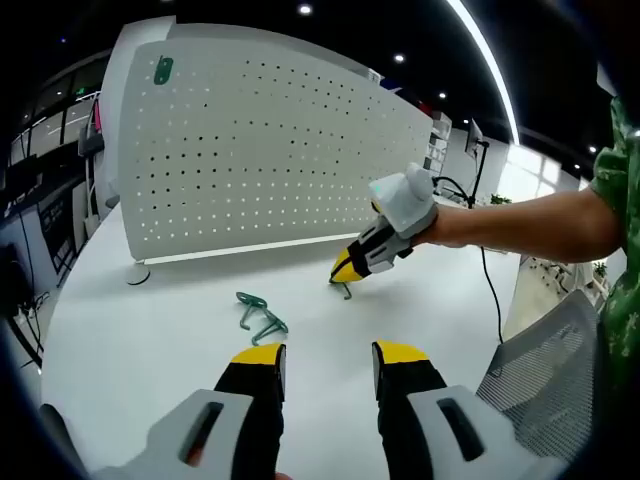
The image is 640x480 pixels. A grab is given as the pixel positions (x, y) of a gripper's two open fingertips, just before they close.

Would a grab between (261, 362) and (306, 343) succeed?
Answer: No

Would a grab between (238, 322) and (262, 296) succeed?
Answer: Yes

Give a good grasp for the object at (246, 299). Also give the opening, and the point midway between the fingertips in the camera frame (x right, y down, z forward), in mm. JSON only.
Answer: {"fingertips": [[241, 324], [276, 309]], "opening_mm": 53, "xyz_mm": [-83, 90, 245]}

